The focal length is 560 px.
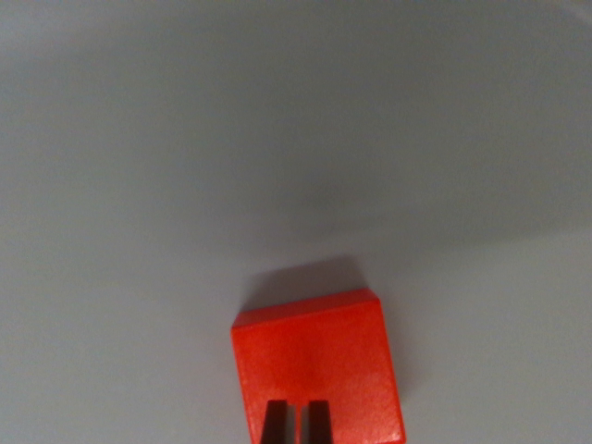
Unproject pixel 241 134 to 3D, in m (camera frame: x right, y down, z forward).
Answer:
(-0.019, -0.030, 0.181)

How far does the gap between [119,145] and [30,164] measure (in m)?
0.028

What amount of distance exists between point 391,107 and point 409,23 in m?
0.027

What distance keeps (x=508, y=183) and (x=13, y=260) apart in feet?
0.525

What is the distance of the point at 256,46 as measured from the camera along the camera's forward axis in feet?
0.592

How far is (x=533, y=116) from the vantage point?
183mm

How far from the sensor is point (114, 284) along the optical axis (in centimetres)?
18.2

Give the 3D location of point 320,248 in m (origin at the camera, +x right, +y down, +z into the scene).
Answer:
(0.007, 0.007, 0.183)

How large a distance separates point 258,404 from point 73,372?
6.3 cm

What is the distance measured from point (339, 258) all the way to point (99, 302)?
0.078 metres

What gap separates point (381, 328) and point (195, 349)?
0.200ft

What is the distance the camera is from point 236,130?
181 millimetres

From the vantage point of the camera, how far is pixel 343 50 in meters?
0.181

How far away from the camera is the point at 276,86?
0.594 feet

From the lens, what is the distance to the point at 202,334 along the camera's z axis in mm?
183

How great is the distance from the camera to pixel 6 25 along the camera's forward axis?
0.582 feet

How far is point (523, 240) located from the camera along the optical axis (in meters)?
0.185

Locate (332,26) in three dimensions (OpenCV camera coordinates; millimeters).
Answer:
(10, -64, 181)
